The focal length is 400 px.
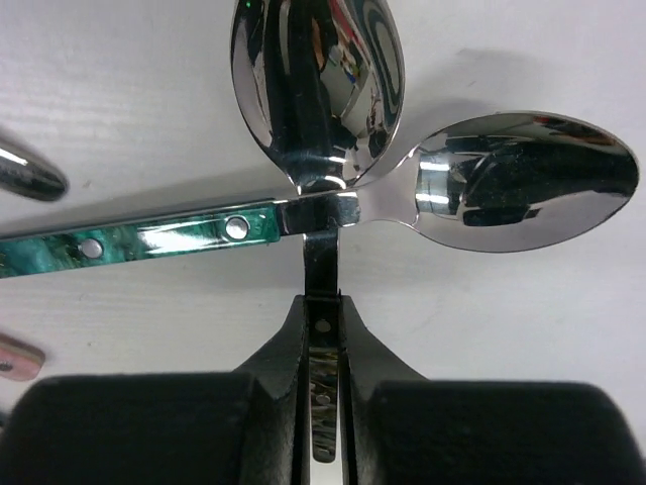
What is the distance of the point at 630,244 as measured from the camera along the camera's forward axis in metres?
0.179

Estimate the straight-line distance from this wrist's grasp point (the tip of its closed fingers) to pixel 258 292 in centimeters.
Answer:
2.9

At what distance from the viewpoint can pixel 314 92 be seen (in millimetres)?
103

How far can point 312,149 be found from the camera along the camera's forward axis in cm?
11.0

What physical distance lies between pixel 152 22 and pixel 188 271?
0.268 feet

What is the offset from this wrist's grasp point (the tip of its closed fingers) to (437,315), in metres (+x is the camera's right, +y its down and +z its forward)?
(0.051, 0.013, 0.035)

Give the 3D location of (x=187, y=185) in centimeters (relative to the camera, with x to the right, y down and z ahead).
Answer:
(-4.7, -2.1, 12.9)

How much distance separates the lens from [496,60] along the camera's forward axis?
12.3 cm

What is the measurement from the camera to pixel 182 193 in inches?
5.15

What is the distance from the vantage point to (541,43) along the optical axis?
0.403ft

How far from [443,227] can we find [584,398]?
0.095m

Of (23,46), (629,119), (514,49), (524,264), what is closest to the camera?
(23,46)

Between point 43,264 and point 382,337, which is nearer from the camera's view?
point 43,264

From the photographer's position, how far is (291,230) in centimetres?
12.4

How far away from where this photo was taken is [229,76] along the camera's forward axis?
113mm

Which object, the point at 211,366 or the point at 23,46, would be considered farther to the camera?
the point at 211,366

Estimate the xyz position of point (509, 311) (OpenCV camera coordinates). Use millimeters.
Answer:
(87, 30, 192)

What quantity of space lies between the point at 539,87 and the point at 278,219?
9.7cm

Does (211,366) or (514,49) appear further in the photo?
(211,366)

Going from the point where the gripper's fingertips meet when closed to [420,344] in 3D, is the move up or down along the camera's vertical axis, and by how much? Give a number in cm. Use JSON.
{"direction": "down", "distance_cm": 2.9}

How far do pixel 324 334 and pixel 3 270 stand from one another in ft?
0.353

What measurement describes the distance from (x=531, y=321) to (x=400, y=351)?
0.226ft

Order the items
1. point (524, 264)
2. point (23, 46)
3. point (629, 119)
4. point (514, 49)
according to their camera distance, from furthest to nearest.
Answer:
point (524, 264) → point (629, 119) → point (514, 49) → point (23, 46)

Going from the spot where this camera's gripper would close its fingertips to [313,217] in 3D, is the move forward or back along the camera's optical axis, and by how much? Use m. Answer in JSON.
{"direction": "back", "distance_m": 0.029}

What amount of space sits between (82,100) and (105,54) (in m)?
0.015

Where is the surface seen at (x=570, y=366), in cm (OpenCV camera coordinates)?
(14.0, 6.8, 22.9)

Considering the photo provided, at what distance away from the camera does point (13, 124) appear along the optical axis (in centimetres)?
11.1
